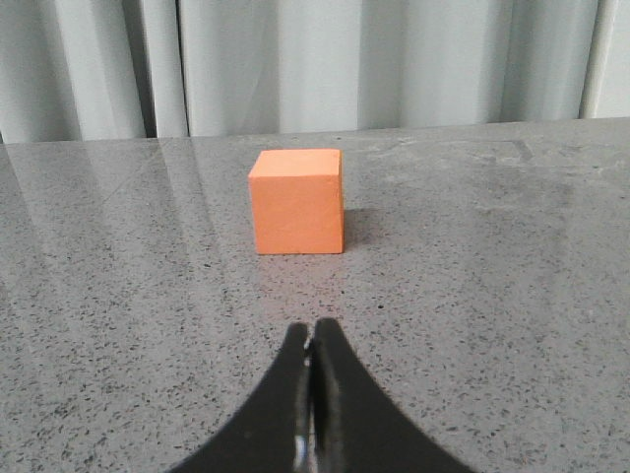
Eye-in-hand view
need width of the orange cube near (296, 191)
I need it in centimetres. 6.0
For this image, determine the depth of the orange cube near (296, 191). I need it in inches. 12.7
